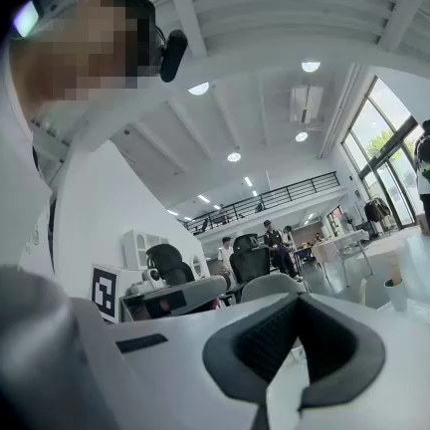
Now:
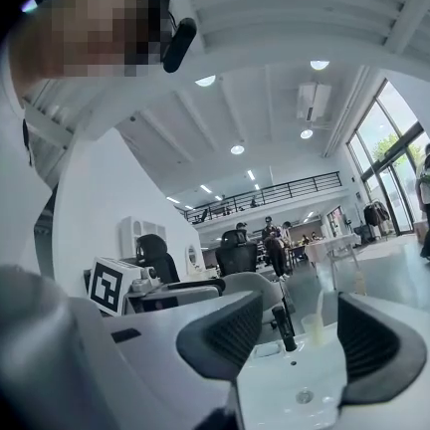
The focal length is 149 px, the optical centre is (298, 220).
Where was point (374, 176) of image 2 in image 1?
[372, 173]
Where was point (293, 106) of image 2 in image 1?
[286, 109]
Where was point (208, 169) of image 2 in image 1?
[205, 179]
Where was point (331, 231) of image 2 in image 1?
[333, 231]
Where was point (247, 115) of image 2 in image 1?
[241, 122]
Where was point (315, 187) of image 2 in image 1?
[313, 189]
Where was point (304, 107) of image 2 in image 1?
[297, 109]
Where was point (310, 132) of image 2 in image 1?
[304, 135]
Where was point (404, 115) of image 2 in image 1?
[397, 111]
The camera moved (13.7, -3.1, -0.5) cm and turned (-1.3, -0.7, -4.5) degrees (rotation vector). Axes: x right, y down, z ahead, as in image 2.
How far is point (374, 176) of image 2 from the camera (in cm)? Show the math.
In image 1: (372, 173)
Lens distortion: too large to triangulate
Depth by eye ≈ 514.1 cm
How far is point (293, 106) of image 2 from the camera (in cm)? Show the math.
In image 1: (286, 109)
Lens distortion: too large to triangulate
Depth by eye ≈ 499.5 cm
